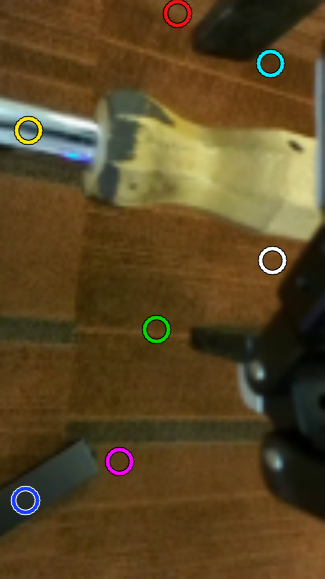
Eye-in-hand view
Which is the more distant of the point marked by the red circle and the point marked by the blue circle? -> I'd go with the point marked by the red circle.
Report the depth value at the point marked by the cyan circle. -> Roughly 42.4 inches from the viewpoint.
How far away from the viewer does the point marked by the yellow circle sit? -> 5.1 inches from the camera.
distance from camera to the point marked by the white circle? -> That's 44.1 inches.
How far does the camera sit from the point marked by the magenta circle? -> Depth: 38.0 inches.
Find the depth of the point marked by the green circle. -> It's roughly 39.4 inches from the lens.
